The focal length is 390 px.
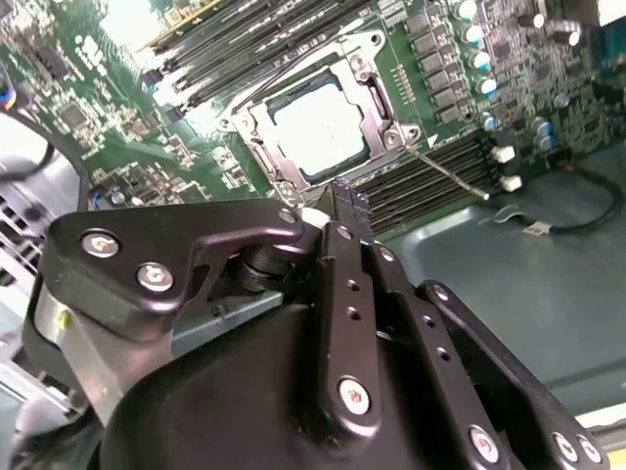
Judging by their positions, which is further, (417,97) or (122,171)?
(122,171)

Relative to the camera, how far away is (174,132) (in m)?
0.226

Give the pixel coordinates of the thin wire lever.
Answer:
(446, 171)

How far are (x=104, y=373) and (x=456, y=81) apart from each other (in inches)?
8.41

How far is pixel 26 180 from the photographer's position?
0.836ft

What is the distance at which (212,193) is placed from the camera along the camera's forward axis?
0.809 ft

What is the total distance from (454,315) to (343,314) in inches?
1.72

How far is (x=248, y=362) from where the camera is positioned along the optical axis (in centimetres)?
6.8

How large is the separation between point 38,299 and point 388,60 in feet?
0.631

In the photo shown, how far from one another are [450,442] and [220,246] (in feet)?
0.201

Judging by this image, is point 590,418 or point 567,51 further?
point 567,51

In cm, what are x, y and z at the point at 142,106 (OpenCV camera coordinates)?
(-9.5, -7.1, 21.8)

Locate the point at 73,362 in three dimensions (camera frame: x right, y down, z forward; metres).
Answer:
(-0.043, 0.024, 0.070)

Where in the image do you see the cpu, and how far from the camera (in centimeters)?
[323, 126], 21.6 centimeters

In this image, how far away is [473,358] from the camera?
102mm

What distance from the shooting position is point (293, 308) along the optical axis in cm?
8.6

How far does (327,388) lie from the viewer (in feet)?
0.200

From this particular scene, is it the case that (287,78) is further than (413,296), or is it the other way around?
(287,78)

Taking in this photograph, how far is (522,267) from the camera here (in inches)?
7.88
